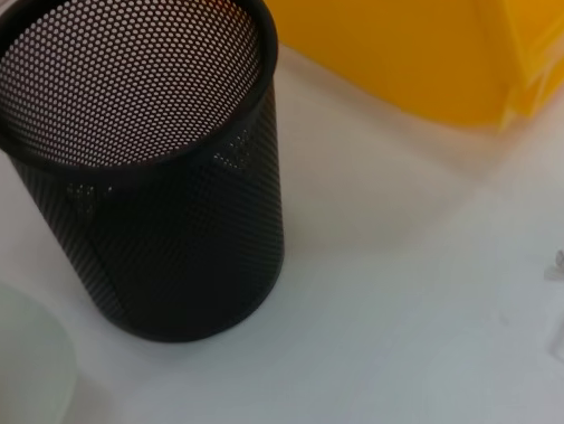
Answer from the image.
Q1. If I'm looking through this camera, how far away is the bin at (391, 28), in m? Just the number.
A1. 0.262

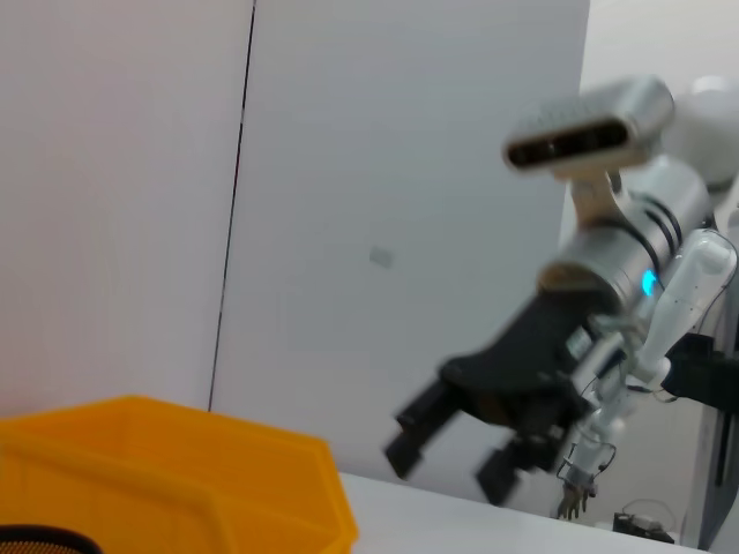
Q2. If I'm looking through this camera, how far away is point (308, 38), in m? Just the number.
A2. 0.862

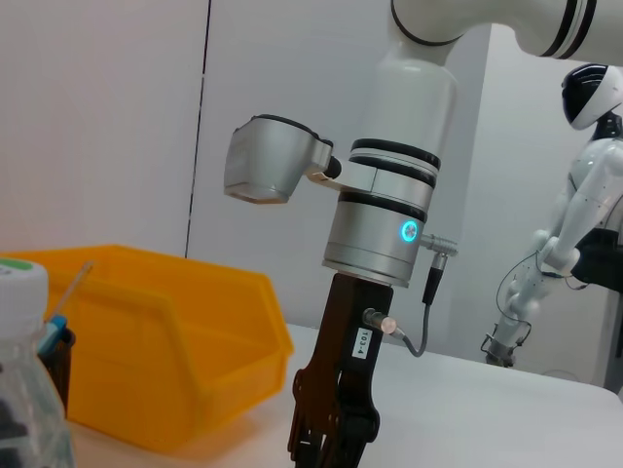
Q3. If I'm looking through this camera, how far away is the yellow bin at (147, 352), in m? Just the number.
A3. 0.415

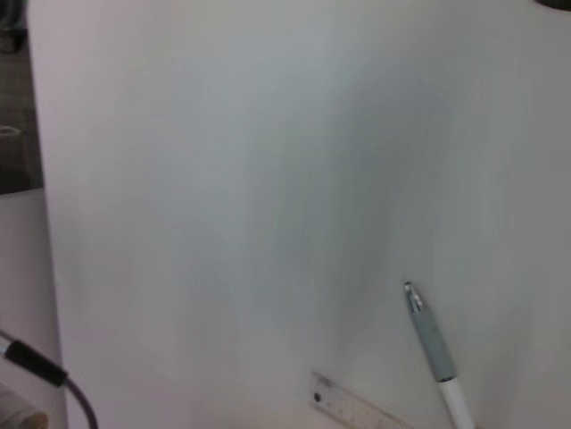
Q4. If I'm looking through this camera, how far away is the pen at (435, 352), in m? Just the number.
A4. 0.297

